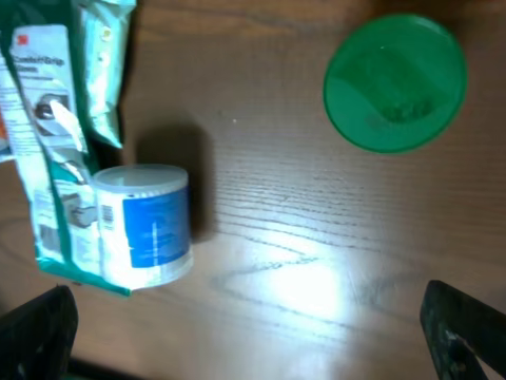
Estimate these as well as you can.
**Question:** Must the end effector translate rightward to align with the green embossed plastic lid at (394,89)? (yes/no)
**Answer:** Yes.

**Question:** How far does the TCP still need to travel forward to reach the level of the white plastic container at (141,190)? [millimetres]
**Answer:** Around 154 millimetres to go.

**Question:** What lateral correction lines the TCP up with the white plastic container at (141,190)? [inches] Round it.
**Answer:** Estimate: 3 inches left.

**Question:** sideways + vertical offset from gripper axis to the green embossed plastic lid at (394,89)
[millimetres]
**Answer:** Move the gripper 73 millimetres right and 46 millimetres up.

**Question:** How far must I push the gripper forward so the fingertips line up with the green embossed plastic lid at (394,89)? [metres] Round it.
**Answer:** Roughly 0.10 metres.

